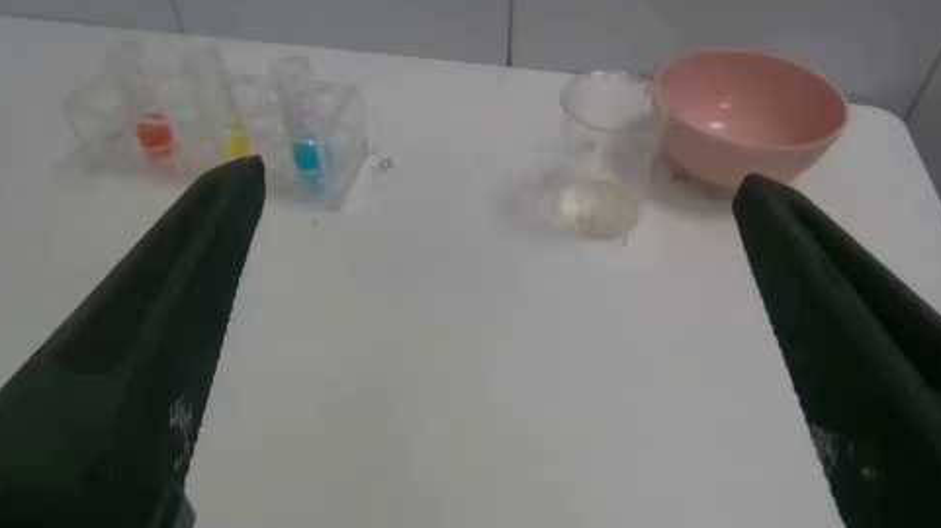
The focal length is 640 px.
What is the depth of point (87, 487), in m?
0.065
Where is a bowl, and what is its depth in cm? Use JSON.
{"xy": [748, 110], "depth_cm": 55.7}
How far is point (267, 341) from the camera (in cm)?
44.3
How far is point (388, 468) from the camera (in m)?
0.375
